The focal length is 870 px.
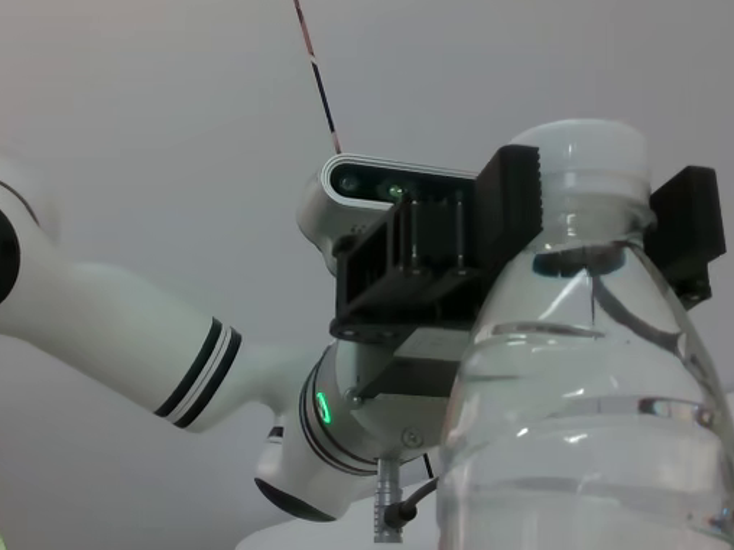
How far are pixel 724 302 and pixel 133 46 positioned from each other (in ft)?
1.946

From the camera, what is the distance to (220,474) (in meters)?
0.820

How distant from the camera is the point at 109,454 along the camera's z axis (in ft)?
2.661

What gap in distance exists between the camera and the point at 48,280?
454mm

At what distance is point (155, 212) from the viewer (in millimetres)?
799

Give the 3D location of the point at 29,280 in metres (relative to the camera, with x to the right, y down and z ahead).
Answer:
(-0.172, 0.003, 0.449)

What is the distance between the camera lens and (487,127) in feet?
2.642

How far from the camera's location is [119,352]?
18.54 inches

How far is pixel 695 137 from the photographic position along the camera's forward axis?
812 millimetres

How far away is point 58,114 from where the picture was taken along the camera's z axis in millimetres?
782

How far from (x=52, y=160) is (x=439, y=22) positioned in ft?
1.209

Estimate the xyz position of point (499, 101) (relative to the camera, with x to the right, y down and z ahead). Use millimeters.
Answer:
(121, -158, 802)

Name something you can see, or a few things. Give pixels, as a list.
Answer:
- bottle (597, 465)

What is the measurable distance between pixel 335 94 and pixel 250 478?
1.201 ft

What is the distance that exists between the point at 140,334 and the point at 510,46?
473mm

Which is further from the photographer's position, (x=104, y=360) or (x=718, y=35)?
(x=718, y=35)
